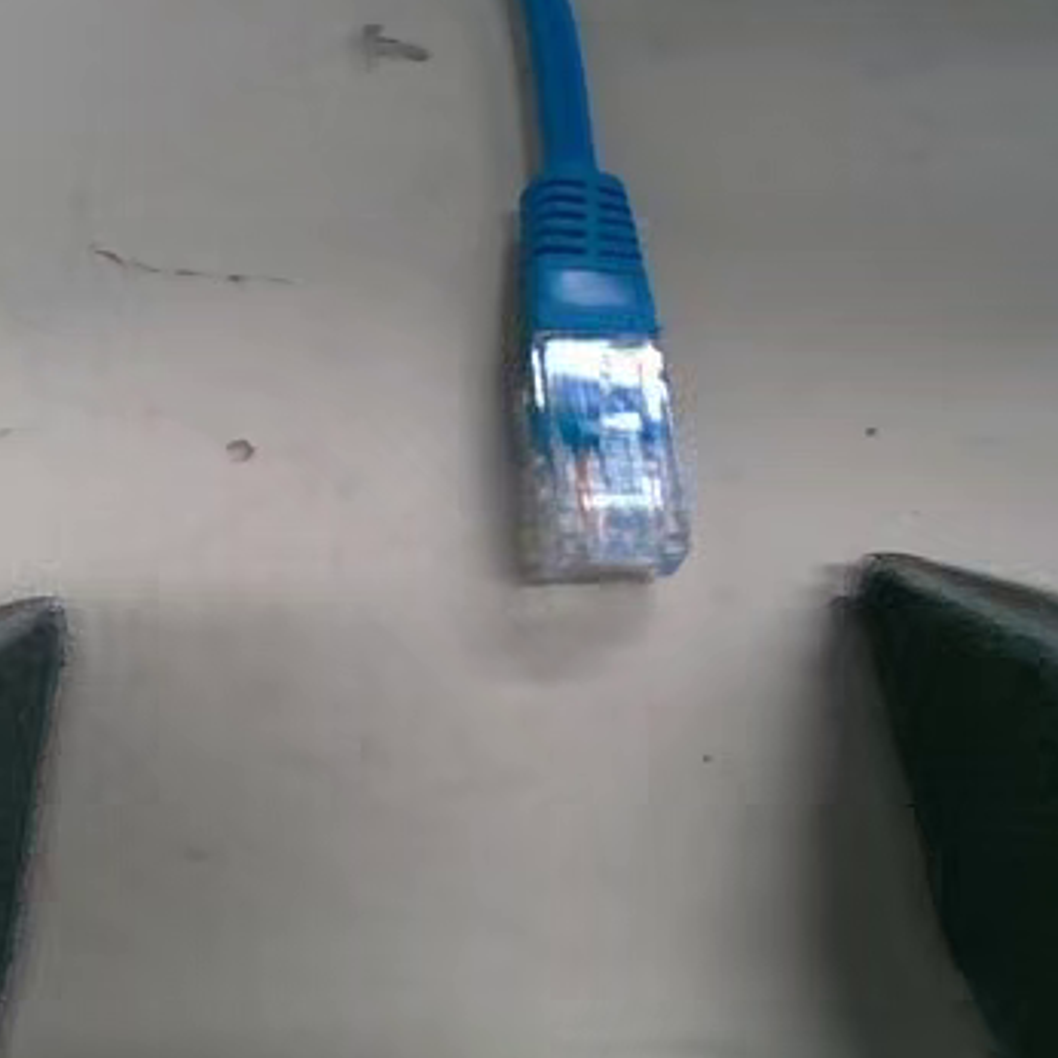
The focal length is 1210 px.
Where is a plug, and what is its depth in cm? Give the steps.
Pixel: (600, 454)
Endpoints: (517, 377), (664, 374)
Apparent span = √((664 - 517)² + (377 - 374)²) = 147 px
True span ≈ 1.3 cm
Distance = focal length × true span / apparent span = 1210 × 1.3 / 147 = 10.7 cm
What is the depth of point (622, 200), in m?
0.113
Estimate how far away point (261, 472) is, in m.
0.109
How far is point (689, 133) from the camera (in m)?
0.119
